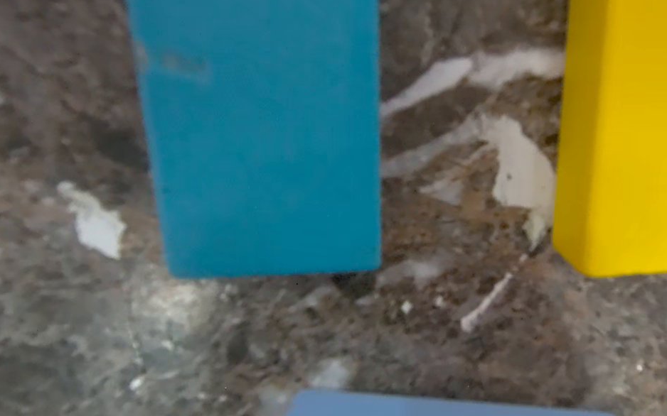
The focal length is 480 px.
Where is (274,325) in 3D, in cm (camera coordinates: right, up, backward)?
(-1.0, -2.0, -9.2)

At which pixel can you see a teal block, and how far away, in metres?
(255, 34), 0.064 metres

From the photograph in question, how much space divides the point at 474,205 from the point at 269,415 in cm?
5.5

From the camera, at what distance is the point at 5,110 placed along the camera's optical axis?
3.31 inches

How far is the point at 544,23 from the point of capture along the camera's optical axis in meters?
0.074

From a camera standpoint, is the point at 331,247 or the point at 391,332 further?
the point at 391,332

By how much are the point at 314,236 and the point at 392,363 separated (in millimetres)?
36

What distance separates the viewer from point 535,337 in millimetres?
90

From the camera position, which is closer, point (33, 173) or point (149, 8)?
point (149, 8)

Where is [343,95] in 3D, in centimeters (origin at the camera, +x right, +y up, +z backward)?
(0.2, 1.4, -6.5)

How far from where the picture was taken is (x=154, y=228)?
0.088 metres

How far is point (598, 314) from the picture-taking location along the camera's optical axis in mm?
88

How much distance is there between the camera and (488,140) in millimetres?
80

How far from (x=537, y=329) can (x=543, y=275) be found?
0.037 ft

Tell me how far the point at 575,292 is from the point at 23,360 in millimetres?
99

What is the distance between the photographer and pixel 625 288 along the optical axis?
86 mm

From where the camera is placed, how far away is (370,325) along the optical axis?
9.1 centimetres

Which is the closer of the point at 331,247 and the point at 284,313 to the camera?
the point at 331,247
